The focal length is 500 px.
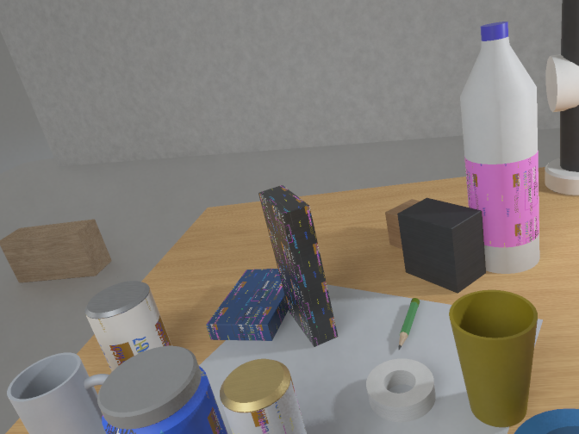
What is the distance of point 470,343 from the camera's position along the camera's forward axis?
1.307ft

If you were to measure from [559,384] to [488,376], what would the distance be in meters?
0.110

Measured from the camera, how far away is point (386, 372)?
501 millimetres

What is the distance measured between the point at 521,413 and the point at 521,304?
0.098 meters

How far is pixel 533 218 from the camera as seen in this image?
0.617 meters

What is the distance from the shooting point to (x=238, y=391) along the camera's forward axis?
356mm

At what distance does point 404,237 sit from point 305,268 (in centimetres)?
18.3

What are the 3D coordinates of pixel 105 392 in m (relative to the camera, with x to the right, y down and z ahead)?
(-0.131, 0.125, 0.363)

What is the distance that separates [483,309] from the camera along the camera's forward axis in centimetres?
44.8

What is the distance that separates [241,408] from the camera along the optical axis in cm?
34.3

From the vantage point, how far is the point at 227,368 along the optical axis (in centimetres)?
59.5

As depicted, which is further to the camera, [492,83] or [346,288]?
[346,288]

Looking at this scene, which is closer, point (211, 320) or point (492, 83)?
point (492, 83)

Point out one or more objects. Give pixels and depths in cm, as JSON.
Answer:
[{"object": "block", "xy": [443, 243], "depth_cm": 61.2}, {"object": "cup", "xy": [495, 358], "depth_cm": 39.2}, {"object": "box", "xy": [251, 308], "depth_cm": 65.7}, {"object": "can", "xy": [126, 321], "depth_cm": 56.3}]

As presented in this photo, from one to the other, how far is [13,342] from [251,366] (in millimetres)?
2153

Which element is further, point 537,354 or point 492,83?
point 492,83

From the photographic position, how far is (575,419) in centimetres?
39.4

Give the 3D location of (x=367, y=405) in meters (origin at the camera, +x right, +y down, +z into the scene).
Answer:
(0.078, 0.189, 0.492)
